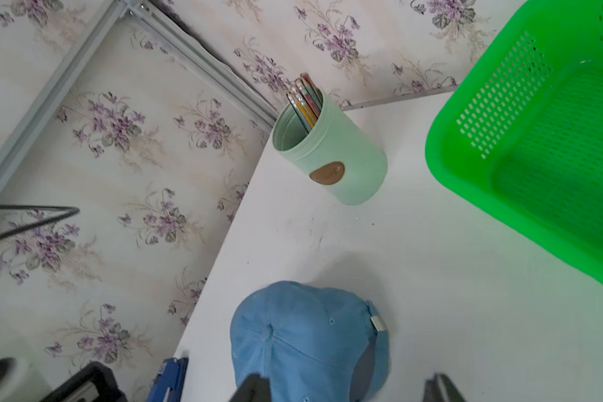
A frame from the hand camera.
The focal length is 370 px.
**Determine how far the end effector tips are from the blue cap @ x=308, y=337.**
32.7 centimeters

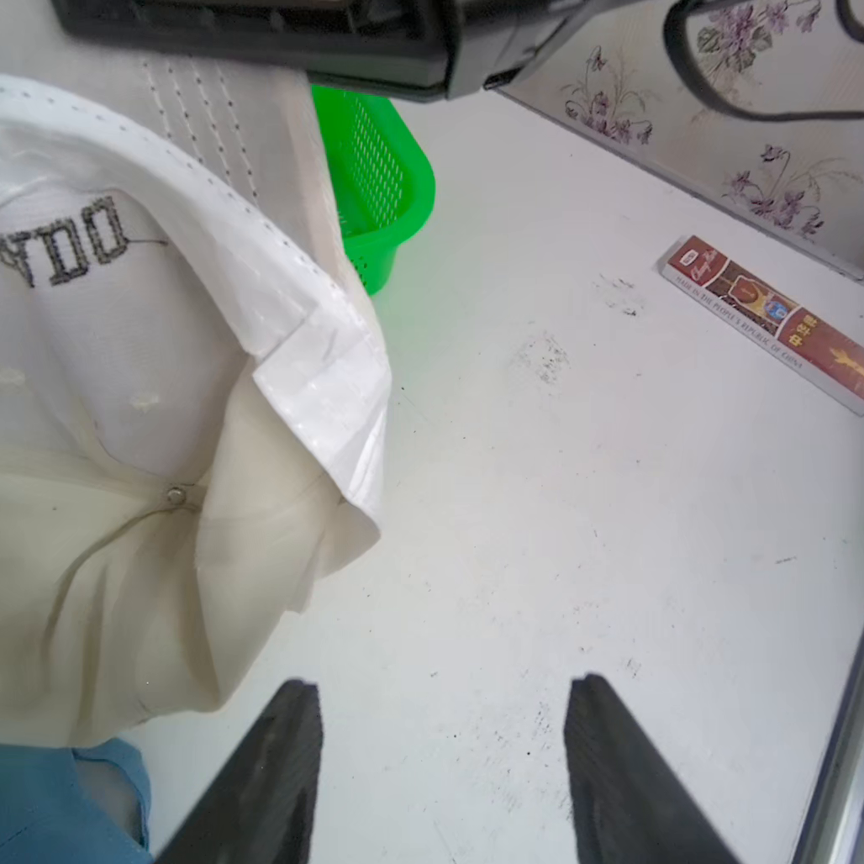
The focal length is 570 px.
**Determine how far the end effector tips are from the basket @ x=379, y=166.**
43.9 centimeters

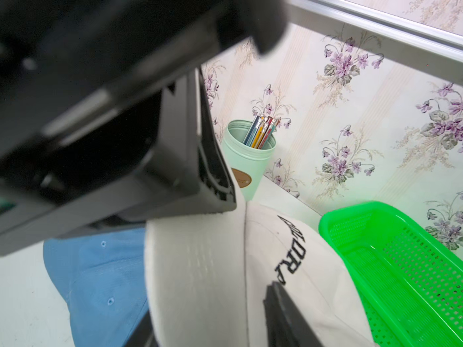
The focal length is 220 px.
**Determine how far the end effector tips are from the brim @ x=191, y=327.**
2.7 centimeters

